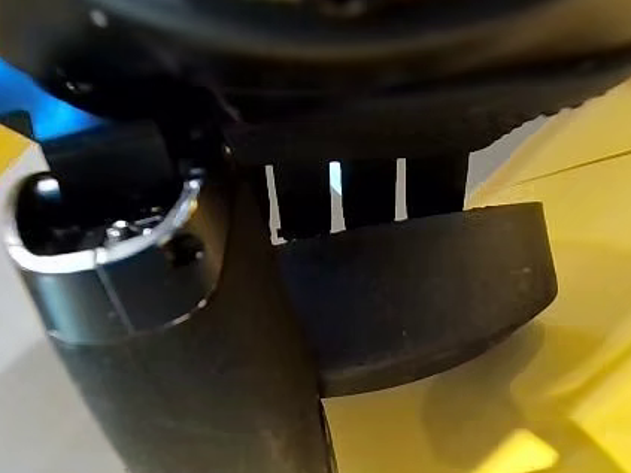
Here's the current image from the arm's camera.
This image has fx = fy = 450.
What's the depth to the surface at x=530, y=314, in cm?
9.2 centimeters
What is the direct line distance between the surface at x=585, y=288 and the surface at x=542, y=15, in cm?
11.5 centimeters
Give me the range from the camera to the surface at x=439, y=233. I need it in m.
0.089 meters
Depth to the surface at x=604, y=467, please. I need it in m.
0.086 meters
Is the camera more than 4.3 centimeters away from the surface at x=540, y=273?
yep
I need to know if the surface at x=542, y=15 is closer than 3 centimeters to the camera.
nope
